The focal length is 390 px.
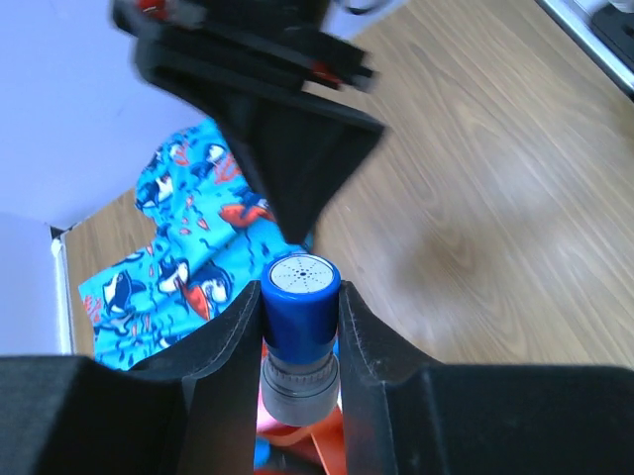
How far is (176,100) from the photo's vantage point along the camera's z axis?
1.762ft

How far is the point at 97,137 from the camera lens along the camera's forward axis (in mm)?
541

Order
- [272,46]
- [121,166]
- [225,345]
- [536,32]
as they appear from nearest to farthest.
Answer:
[225,345] → [272,46] → [536,32] → [121,166]

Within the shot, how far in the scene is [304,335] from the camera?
0.129 m

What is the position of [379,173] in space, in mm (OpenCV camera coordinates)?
(65, -74, 420)

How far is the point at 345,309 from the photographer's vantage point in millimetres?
113

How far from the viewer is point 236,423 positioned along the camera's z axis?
0.273ft

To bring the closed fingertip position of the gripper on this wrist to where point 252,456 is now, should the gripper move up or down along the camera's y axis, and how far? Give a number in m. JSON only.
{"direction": "down", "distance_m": 0.037}

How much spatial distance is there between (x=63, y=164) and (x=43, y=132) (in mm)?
63

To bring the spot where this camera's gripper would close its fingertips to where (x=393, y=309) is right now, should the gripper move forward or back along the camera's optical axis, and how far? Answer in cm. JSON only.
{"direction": "forward", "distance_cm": 22.6}

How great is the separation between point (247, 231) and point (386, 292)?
0.542ft

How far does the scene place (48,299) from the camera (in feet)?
1.904

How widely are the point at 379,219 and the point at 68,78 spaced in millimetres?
405

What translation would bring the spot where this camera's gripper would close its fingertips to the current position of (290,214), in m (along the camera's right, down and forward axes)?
(-0.008, -0.033, 0.043)

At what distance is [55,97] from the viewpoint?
0.471 m

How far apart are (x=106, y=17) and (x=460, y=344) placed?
0.498 metres

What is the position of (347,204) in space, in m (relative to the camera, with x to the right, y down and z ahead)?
(0.030, -0.042, 0.426)

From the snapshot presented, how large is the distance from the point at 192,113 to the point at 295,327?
1.691 feet

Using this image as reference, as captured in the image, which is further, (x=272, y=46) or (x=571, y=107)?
(x=571, y=107)

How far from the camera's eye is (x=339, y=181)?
19.0 cm

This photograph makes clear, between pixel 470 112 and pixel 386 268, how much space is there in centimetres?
18.3

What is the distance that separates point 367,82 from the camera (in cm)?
16.7

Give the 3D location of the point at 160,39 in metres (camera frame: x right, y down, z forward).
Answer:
(-0.046, -0.059, 0.112)

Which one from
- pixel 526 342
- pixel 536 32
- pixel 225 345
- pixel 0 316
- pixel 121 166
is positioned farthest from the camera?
pixel 121 166

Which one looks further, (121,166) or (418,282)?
(121,166)

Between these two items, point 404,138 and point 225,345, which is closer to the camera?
point 225,345

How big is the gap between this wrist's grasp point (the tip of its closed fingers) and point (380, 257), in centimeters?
25.5
